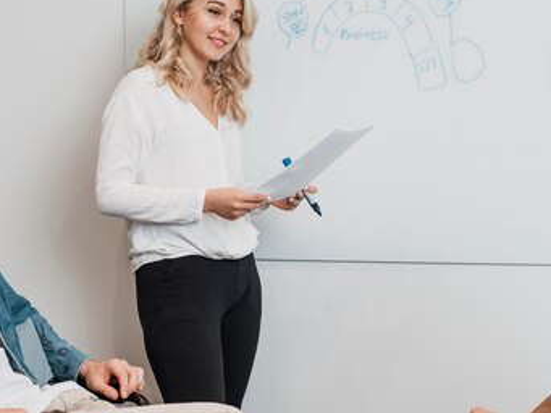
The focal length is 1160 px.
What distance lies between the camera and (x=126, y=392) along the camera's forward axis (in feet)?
8.38

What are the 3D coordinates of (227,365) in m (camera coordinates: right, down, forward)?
(-0.14, 0.47, 3.39)

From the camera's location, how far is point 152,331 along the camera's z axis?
323 centimetres

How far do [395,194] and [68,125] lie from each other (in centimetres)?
114

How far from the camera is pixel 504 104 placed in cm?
352

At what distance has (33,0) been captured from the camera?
12.9 feet

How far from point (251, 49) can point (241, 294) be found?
84cm

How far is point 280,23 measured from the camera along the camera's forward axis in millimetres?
3677

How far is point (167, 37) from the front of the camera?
3.33 meters

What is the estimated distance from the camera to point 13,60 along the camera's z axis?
156 inches

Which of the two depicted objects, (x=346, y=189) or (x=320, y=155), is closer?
(x=320, y=155)

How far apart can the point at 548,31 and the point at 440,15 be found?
327mm

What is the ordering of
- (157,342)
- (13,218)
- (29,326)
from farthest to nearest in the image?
(13,218) > (157,342) > (29,326)

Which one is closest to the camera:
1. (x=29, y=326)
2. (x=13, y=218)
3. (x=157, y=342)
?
(x=29, y=326)

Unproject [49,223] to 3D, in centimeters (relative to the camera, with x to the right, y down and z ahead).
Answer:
(-78, 6, 398)

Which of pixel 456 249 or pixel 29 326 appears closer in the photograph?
pixel 29 326

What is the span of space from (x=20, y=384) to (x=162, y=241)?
867mm

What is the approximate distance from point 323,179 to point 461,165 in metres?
0.43

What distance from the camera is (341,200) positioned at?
3647mm

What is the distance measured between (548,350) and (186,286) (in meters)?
1.14

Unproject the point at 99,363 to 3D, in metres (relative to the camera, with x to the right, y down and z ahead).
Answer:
(-0.40, 0.36, 2.63)

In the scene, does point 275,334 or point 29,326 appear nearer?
point 29,326

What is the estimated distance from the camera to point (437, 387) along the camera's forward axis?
11.9 feet
